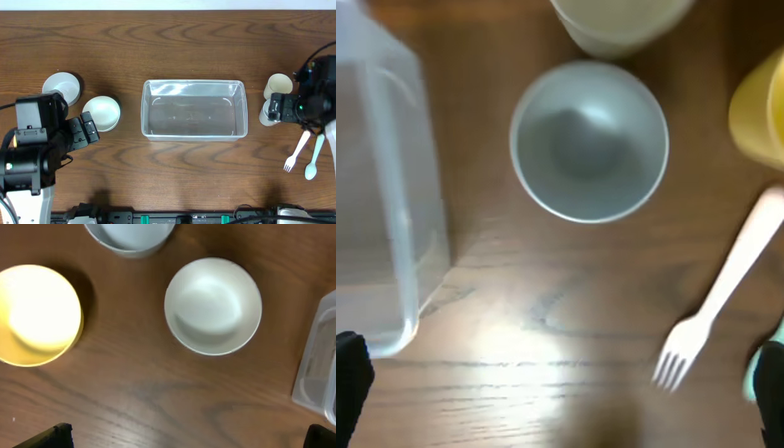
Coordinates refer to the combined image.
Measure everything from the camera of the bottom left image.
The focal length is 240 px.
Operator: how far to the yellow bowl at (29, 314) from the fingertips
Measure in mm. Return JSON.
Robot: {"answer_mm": 313}
